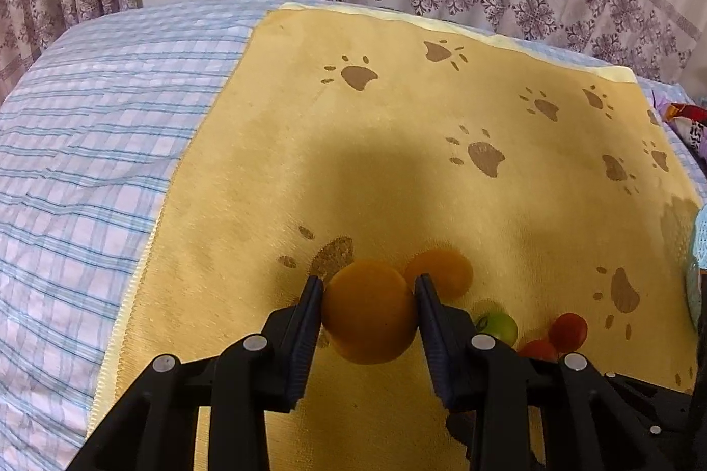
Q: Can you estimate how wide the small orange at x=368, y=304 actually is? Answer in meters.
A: 0.034
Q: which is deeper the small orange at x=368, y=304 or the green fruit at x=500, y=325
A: green fruit
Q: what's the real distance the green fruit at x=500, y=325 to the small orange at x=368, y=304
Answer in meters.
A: 0.105
